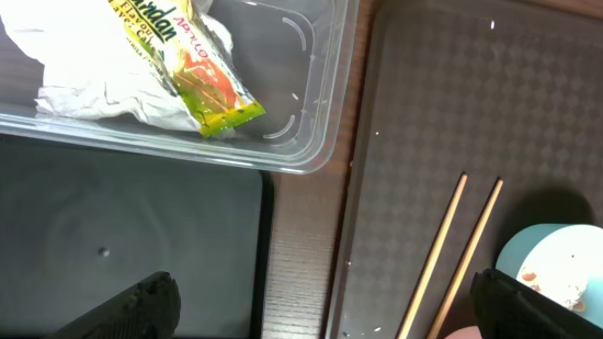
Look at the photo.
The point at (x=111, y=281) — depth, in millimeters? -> 305 millimeters
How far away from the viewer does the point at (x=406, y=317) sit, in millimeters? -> 333 millimeters
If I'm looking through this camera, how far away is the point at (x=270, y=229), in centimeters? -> 31.2 centimeters
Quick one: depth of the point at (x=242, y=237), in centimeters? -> 31.1 centimeters
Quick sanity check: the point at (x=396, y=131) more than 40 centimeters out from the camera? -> no
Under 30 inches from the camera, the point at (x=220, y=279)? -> yes
